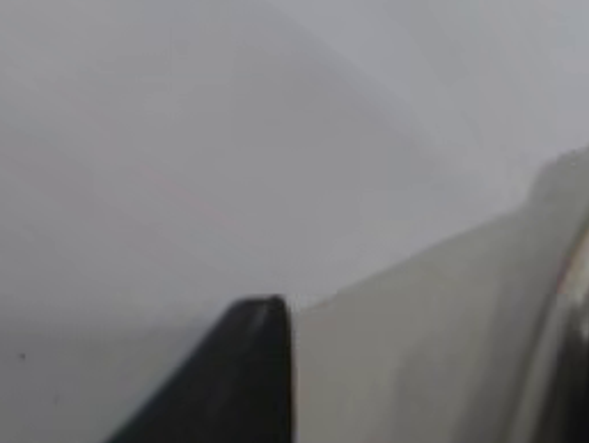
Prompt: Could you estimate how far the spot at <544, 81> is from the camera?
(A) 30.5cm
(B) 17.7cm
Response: A

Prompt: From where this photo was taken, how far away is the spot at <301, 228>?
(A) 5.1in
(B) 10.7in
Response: B

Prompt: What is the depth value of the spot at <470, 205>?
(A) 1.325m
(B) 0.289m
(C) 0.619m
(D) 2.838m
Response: B

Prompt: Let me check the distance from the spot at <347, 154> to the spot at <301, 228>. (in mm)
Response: 23mm

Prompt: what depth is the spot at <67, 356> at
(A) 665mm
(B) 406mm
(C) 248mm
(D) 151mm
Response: C

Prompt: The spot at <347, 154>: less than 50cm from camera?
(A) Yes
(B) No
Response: A

